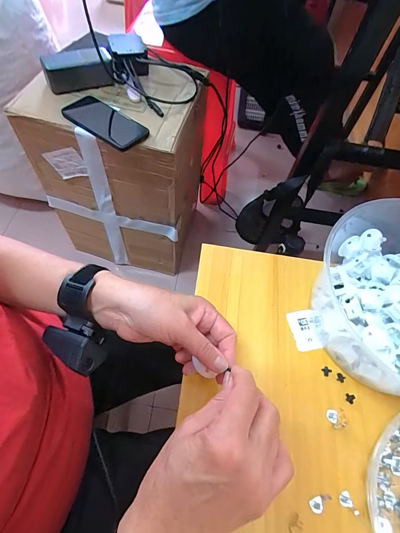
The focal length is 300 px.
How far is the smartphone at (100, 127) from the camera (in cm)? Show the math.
Opposite edges: (71, 103), (140, 143)
True span across the line of sight ≈ 14.9 cm
Span in pixels = √((140 - 71)² + (143 - 103)²) = 80 px
Distance = focal length · true span / span in pixels = 300 · 14.9 / 80 = 55.9 cm
